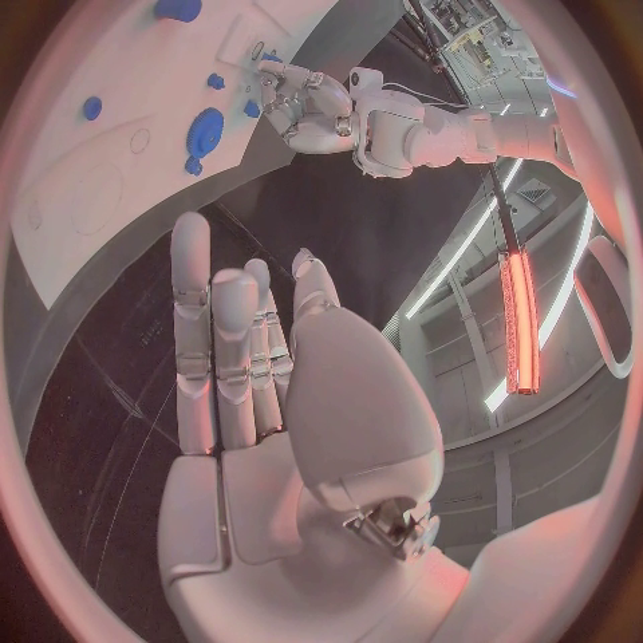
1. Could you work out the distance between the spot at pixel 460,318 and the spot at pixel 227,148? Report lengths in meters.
Roughly 3.275 m.
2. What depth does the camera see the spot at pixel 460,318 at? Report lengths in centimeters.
I'd estimate 236.2 cm.
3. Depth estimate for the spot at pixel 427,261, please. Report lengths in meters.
Close to 1.188 m.
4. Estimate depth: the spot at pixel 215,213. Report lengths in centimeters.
Around 73.4 cm.
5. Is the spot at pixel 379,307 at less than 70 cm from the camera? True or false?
false
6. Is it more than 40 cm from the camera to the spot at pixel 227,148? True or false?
false
